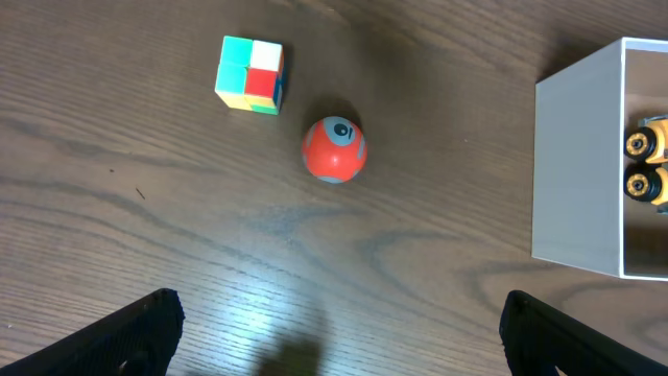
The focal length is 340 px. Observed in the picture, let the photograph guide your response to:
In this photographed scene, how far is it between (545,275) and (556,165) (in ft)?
0.382

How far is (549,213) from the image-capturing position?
32.9 cm

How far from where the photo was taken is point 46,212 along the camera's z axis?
314 mm

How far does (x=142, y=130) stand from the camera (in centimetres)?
32.4

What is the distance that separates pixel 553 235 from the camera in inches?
12.66

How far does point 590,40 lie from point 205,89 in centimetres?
41.4

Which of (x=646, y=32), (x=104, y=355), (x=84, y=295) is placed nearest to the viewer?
(x=104, y=355)

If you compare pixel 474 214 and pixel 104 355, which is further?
pixel 474 214

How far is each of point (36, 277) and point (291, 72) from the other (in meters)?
0.307

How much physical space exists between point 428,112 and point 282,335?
0.266m

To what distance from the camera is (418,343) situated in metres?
0.337

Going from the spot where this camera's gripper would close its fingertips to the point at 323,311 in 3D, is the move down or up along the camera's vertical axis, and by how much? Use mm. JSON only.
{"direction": "down", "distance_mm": 87}

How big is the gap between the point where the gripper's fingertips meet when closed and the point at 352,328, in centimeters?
26.0

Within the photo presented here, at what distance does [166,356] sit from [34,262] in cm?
32.2

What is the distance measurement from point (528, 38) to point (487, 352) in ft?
1.094

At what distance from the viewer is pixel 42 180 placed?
315 mm

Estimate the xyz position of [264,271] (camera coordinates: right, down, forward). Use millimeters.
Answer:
(-69, 80, 328)

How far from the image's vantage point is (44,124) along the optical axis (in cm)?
31.7

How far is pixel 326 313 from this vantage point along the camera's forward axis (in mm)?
331

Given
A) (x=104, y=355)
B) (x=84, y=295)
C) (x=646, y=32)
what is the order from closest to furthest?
(x=104, y=355)
(x=84, y=295)
(x=646, y=32)

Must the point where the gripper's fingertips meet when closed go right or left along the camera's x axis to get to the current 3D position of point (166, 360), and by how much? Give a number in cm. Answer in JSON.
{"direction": "left", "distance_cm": 4.5}

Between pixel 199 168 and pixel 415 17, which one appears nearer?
pixel 199 168

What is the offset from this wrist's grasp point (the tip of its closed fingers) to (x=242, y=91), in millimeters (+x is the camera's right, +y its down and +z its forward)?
(-78, -115, 190)

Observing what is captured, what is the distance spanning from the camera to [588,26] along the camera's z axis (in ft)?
1.208

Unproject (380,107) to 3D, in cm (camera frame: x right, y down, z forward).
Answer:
(4.5, -8.3, 34.5)

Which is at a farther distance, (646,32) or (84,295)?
(646,32)

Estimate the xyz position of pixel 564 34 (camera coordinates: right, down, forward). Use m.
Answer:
(0.248, -0.167, 0.365)
